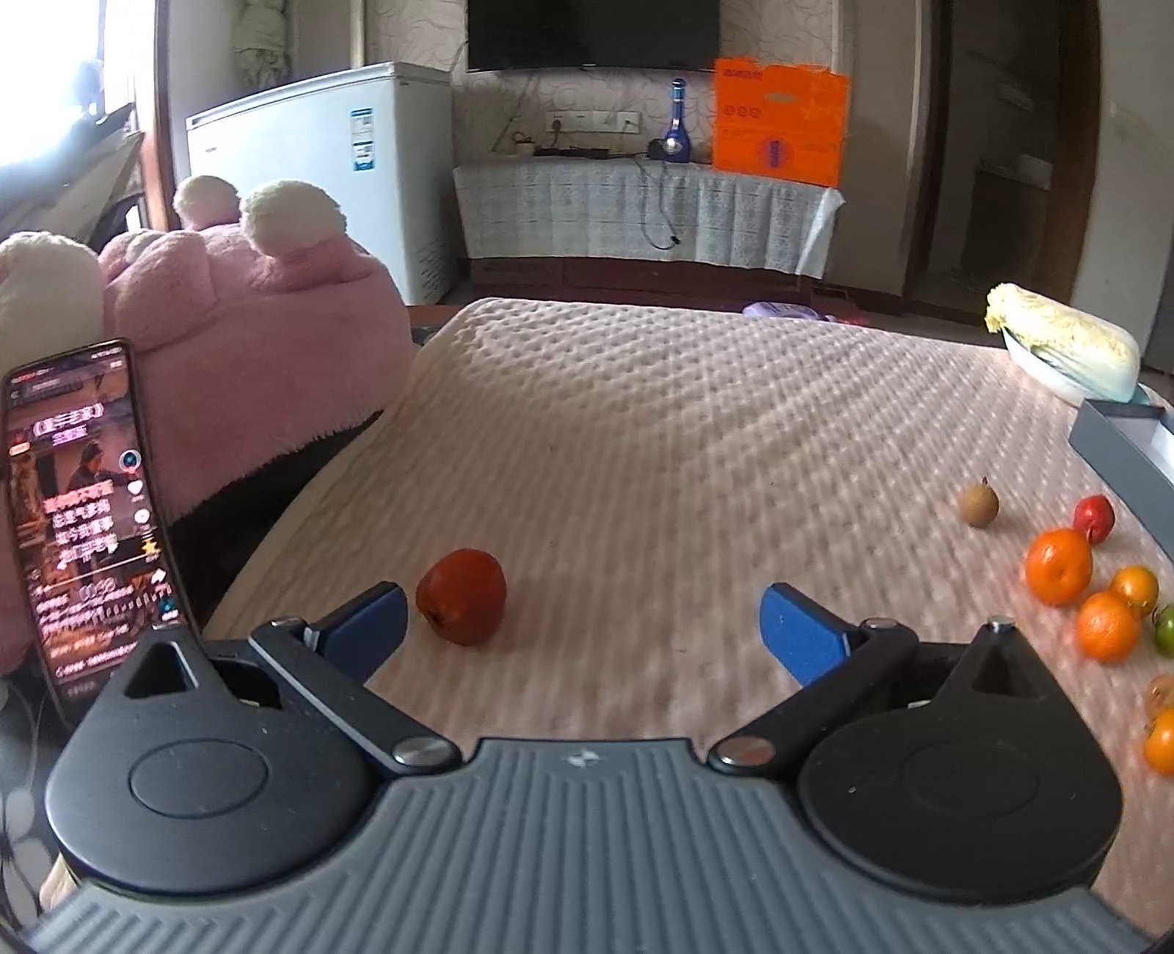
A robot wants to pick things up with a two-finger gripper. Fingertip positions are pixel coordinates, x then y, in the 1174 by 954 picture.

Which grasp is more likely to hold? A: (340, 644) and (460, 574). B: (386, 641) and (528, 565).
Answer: B

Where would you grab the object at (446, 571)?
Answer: [[404, 608], [526, 613]]

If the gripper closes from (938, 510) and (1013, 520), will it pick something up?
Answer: Yes

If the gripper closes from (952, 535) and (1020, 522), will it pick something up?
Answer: No

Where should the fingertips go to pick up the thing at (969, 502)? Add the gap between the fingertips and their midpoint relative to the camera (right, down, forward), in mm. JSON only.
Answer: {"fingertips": [[939, 518], [1006, 505]], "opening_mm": 64, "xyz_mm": [225, 30, 256]}

